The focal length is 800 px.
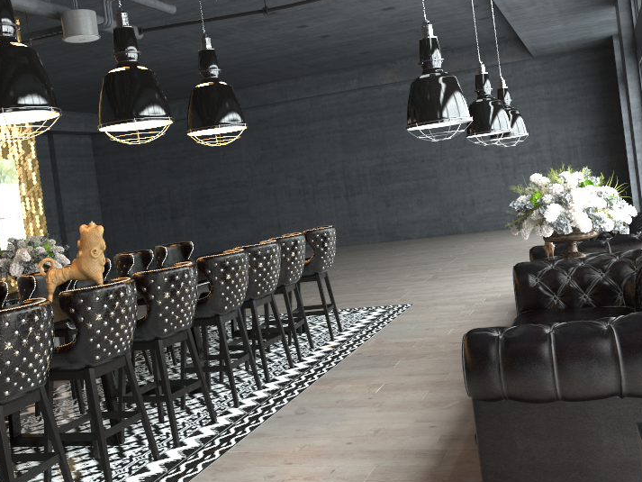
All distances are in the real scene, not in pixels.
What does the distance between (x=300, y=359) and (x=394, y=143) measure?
12.9 meters

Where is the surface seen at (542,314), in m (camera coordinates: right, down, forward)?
(1.41, 0.47, 5.10)

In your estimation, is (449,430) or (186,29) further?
(186,29)

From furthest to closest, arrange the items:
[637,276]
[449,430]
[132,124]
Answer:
1. [132,124]
2. [637,276]
3. [449,430]

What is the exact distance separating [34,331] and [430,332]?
4464mm

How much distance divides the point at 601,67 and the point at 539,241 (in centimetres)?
519

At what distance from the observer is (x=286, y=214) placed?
20.5 metres

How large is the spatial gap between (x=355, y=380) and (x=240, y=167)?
15.2 meters

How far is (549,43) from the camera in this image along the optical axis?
16.0 metres

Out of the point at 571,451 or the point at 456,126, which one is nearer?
the point at 571,451

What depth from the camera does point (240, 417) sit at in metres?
5.45

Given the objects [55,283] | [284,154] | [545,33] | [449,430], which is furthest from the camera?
[284,154]

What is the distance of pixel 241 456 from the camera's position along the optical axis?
15.2ft

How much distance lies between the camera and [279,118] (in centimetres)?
2029

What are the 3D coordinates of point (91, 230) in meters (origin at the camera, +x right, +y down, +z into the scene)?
(-1.63, -0.08, 5.68)

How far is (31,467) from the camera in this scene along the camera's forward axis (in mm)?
4946

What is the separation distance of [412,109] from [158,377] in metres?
2.55

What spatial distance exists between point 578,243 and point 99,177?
17988 millimetres

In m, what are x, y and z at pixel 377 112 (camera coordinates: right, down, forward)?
(1.39, -3.15, 19.43)

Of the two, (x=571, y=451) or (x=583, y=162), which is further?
(x=583, y=162)

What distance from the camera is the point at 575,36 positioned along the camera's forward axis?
15.5 meters

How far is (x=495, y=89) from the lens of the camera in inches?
726

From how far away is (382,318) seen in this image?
340 inches
